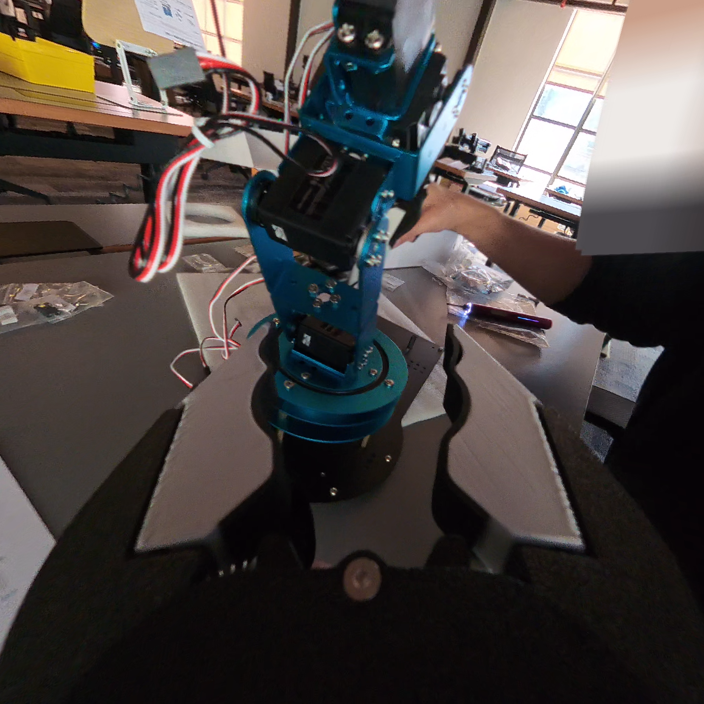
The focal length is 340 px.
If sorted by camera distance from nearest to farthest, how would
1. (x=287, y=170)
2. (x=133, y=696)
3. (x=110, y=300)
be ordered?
(x=133, y=696), (x=287, y=170), (x=110, y=300)

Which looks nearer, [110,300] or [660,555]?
[660,555]

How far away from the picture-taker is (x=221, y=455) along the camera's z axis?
7.7 cm

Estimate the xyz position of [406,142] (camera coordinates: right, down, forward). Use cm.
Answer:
(2.5, -9.3, 15.3)

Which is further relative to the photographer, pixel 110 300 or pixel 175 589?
pixel 110 300

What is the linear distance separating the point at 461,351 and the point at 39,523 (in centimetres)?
24.9

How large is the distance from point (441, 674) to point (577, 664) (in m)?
0.017

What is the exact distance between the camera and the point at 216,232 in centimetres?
57.5

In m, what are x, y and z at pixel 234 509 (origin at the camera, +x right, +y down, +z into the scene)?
(-0.022, 0.030, 0.065)

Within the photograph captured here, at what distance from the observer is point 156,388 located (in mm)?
296

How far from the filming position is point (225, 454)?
77mm

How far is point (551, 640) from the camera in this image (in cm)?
4.4

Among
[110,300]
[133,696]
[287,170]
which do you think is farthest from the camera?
[110,300]

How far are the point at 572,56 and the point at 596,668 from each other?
706.8cm

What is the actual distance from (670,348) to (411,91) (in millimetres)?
391

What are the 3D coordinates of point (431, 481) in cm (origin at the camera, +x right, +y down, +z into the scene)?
(6.7, 10.8, 28.0)

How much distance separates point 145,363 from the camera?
1.034 feet

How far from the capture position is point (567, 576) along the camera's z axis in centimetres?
5.3

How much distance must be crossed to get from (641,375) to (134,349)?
2826 millimetres

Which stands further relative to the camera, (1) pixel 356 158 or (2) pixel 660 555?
(1) pixel 356 158

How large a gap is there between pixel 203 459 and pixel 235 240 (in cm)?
57.6

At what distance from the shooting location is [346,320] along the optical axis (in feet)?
0.609

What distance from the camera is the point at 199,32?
1.192 meters
